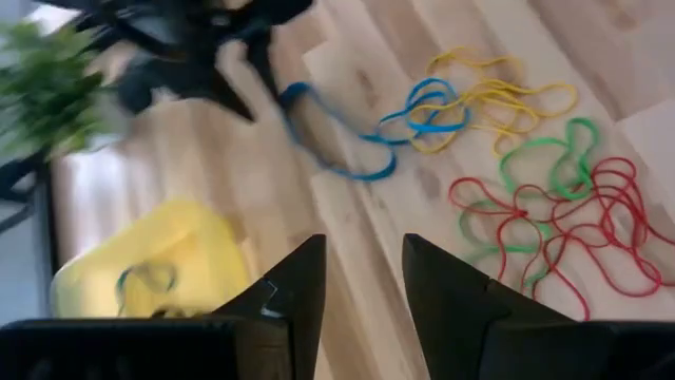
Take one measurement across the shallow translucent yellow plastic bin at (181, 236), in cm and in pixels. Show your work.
Actual size ≈ 18.1 cm
Opposite edges: (66, 265), (240, 252)
Apparent size = √((240 − 66)² + (265 − 252)²) = 174 px
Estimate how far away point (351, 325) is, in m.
0.316
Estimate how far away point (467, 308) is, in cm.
6.6
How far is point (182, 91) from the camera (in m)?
0.287
